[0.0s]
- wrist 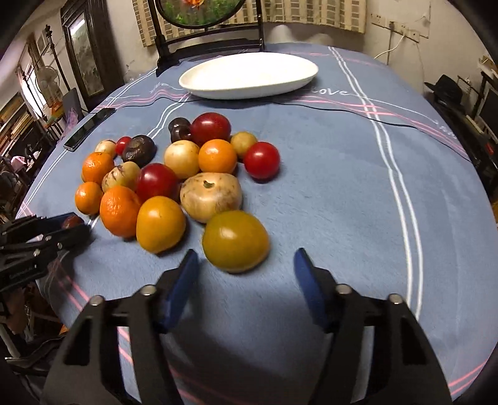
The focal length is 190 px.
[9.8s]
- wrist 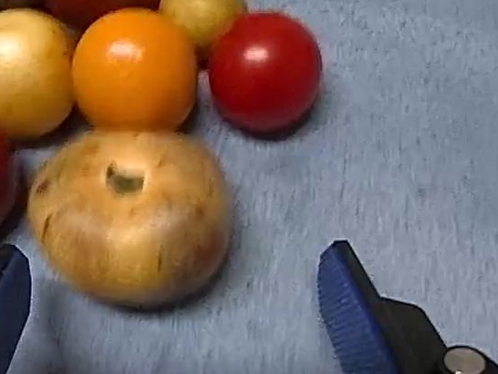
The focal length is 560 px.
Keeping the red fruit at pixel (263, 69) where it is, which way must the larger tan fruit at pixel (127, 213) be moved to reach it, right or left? right
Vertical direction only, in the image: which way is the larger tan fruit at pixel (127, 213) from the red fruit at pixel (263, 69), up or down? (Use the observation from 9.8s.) down
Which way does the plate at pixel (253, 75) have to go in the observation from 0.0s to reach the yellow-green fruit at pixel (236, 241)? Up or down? down
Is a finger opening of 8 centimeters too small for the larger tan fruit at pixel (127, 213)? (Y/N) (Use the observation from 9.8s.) N
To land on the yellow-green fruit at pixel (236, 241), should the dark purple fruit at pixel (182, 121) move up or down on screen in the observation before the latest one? down
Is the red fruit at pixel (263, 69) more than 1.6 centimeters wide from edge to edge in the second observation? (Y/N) Y
